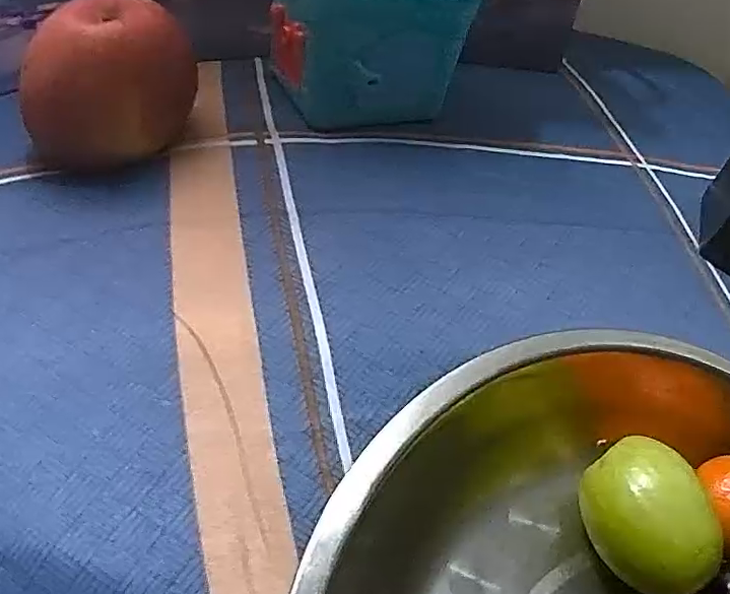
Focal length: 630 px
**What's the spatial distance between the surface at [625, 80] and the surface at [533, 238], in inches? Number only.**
9

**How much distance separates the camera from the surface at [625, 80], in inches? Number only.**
16

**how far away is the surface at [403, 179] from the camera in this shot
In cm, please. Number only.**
27

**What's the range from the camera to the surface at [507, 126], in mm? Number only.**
321

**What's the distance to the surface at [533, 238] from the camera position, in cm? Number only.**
26

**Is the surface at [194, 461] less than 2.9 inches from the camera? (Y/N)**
N

